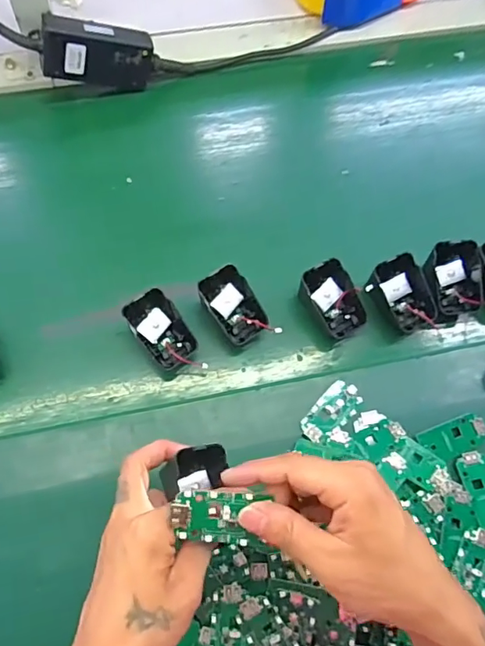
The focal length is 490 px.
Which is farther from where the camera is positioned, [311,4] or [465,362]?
[311,4]

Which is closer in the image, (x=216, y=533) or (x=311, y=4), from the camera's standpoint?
(x=216, y=533)

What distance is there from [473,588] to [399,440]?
0.128 metres

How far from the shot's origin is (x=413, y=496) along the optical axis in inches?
16.25

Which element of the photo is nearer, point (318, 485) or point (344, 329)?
point (318, 485)

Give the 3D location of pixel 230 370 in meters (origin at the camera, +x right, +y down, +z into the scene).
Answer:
(-0.012, 0.046, 0.459)

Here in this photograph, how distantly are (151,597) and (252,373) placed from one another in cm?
23.1

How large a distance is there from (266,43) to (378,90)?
14.5 cm

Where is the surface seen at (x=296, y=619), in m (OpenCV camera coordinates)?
(0.041, 0.225, 0.358)

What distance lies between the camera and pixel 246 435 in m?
0.420

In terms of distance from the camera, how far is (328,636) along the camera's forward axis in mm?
360

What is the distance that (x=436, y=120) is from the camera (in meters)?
0.611

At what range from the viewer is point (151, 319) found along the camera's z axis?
0.447 metres

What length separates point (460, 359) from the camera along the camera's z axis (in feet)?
1.598

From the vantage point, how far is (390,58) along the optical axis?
0.643 meters

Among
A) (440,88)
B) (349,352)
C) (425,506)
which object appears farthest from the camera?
(440,88)

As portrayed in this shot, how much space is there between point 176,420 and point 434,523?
0.760 feet

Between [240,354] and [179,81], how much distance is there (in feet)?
1.161

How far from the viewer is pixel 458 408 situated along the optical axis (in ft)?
1.548

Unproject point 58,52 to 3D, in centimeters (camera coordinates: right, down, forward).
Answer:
(-19.2, -27.7, 52.4)

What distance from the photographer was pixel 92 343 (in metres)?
0.483

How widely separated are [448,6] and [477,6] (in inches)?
1.84

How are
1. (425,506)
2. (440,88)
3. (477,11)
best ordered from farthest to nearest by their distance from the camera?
(477,11), (440,88), (425,506)
